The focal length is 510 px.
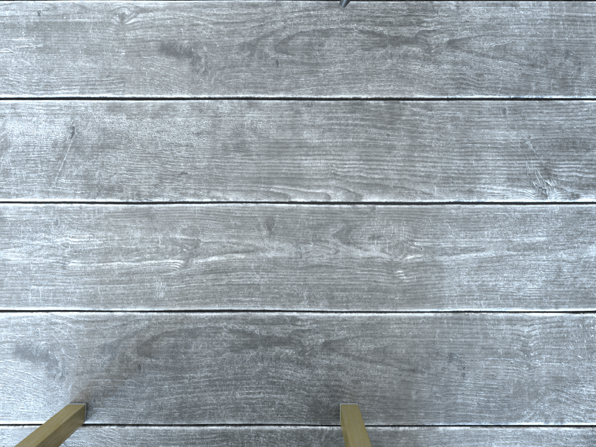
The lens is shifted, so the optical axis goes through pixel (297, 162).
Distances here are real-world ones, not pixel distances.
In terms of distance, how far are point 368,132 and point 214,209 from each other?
0.93 ft

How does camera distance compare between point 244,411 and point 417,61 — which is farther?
point 417,61

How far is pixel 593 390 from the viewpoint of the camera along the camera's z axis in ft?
2.63

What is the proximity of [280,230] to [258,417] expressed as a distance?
29 centimetres

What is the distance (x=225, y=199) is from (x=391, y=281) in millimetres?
300

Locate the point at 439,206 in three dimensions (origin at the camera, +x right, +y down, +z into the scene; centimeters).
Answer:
(23, 7, 84)

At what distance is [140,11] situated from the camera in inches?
34.4

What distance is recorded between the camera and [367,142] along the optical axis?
85cm

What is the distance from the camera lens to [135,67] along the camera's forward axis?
86 cm

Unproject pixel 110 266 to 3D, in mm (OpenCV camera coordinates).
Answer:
(-302, 168, 825)

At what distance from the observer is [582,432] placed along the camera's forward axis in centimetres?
79

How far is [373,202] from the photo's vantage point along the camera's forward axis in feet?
2.79

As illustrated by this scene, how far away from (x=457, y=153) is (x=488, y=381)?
36 centimetres

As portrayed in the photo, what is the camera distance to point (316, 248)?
2.72 feet

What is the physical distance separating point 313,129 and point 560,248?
0.44 meters

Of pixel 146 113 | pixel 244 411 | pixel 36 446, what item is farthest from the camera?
pixel 146 113

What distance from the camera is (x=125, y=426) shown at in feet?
2.62

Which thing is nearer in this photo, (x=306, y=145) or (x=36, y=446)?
(x=36, y=446)

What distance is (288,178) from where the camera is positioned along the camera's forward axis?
84 centimetres

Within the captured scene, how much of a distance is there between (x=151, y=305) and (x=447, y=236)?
489 mm

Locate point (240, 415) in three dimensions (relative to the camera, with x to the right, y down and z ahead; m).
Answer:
(-0.09, 0.39, 0.80)

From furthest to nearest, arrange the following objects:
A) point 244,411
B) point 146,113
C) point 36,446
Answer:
point 146,113 > point 244,411 > point 36,446

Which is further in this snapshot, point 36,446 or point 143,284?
point 143,284
